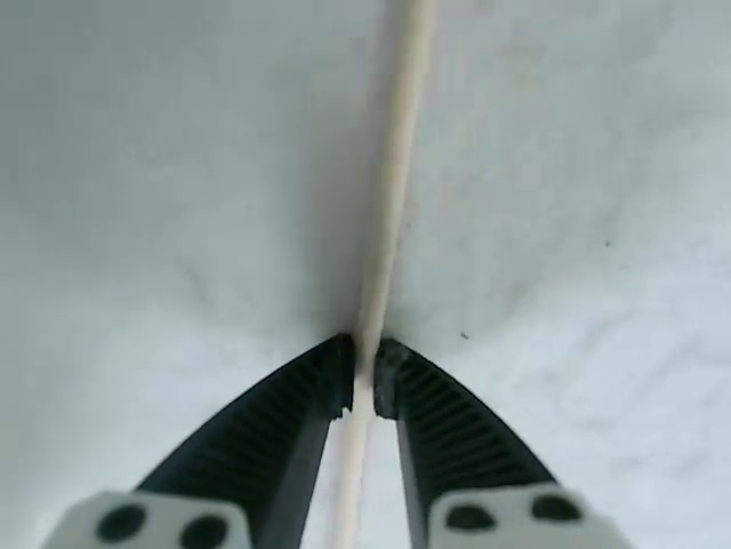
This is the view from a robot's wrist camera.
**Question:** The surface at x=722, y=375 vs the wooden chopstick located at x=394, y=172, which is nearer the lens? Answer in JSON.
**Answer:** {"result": "wooden chopstick located at x=394, y=172"}

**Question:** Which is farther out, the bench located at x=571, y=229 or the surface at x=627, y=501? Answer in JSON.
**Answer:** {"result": "surface at x=627, y=501"}

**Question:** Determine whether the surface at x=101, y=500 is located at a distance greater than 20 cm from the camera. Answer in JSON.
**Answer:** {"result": false}

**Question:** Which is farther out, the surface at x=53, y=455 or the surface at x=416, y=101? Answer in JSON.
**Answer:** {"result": "surface at x=53, y=455"}

